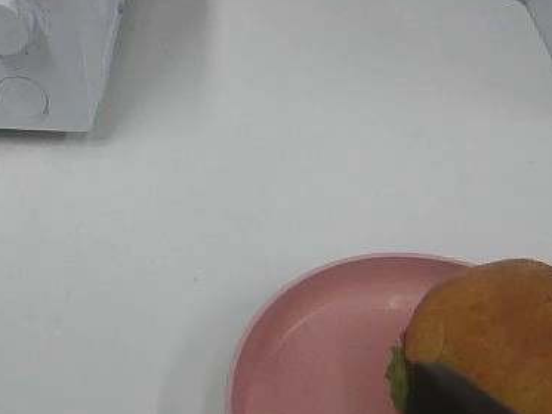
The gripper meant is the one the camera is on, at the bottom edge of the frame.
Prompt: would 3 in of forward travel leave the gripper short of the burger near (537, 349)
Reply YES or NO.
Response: YES

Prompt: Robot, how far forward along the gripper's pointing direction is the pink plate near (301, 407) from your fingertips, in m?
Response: 0.218 m

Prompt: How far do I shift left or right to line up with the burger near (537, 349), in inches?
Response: 5.6 in right

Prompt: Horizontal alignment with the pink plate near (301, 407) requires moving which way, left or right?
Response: Right

